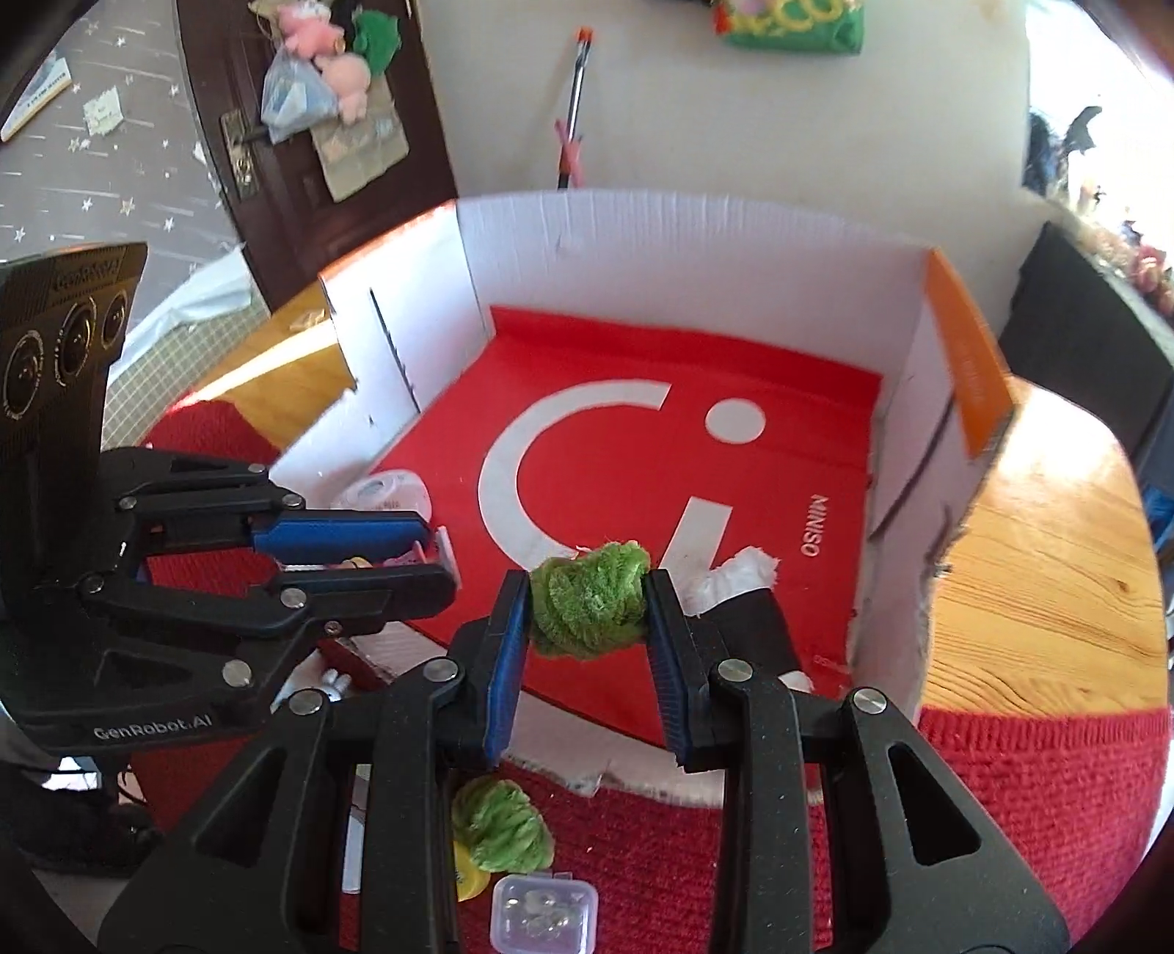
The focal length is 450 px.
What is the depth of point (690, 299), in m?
0.215
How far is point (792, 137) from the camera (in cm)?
78.4
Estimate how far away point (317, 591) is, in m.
0.105
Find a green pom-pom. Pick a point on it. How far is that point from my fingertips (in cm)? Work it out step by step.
Where the fingertips would meet: at (587, 597), depth ≈ 12.9 cm
Green pom-pom: at (588, 601), depth ≈ 10.0 cm
Ahead = object depth - fingertip depth = 10.0 - 12.9 = -2.9 cm
Right of the fingertips ≈ 0.0 cm
Down from the fingertips ≈ -0.7 cm
Distance = sqrt(ahead^2 + right^2 + down^2) = sqrt((-2.9)^2 + 0.0^2 + (-0.7)^2) = 3.0 cm
